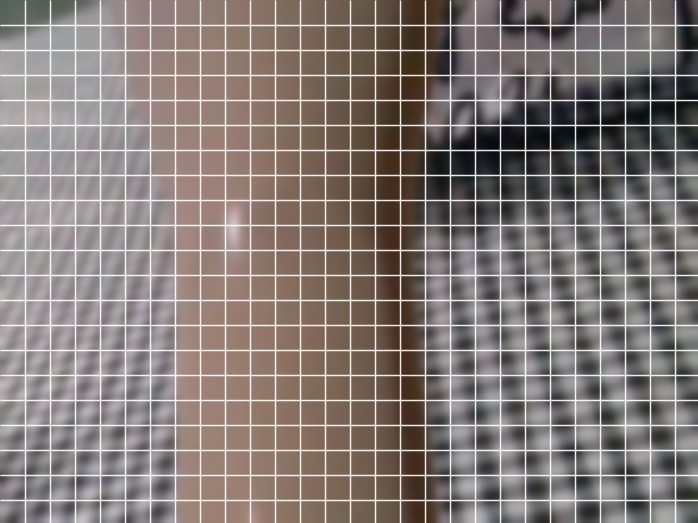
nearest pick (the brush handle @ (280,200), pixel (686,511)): brush handle @ (280,200)
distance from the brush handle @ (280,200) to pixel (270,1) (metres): 0.021
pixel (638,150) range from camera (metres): 0.712
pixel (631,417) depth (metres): 0.520
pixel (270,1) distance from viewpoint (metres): 0.101
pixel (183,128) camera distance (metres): 0.101
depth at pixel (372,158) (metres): 0.098
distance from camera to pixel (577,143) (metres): 0.744
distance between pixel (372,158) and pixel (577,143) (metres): 0.668
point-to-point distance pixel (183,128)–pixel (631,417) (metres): 0.457
